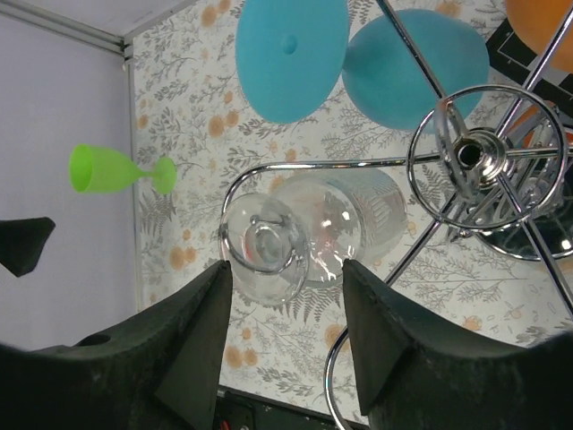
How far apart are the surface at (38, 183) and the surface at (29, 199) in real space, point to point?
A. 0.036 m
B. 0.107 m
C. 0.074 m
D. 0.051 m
A.
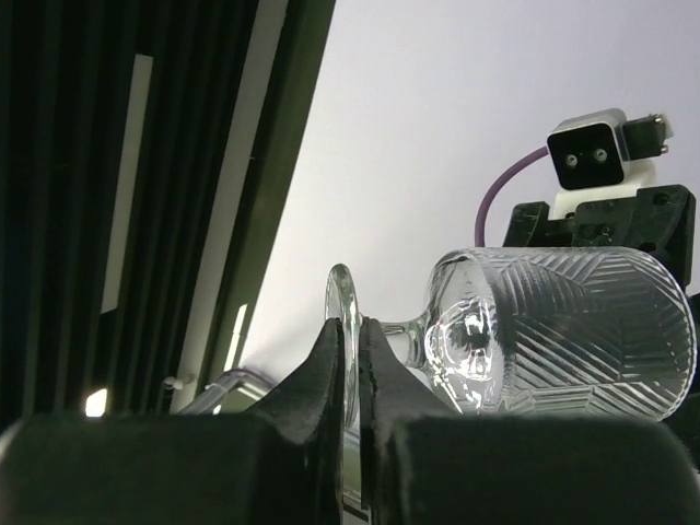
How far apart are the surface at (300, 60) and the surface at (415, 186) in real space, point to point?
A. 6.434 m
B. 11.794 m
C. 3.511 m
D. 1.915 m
D.
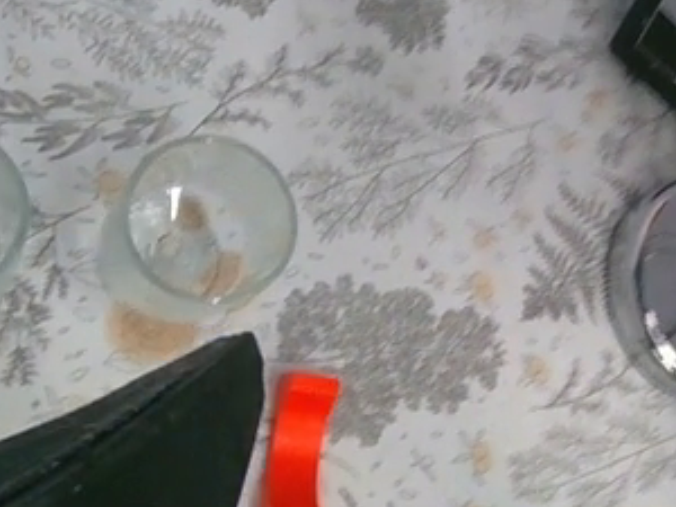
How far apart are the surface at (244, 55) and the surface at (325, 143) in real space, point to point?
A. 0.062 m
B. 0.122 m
A.
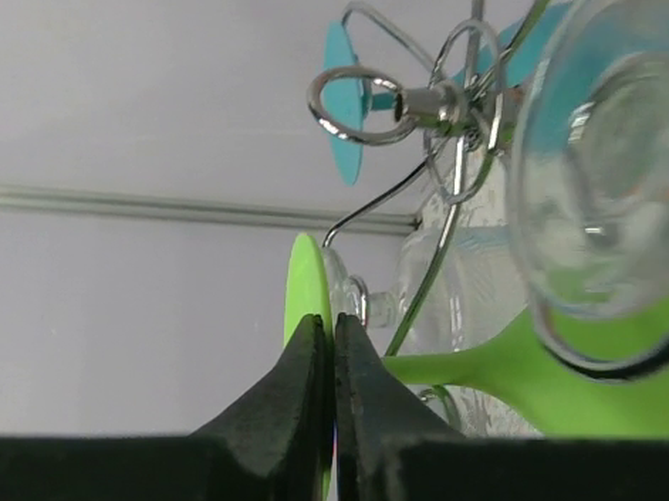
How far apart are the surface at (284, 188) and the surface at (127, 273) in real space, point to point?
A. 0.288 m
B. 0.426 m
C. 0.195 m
A.
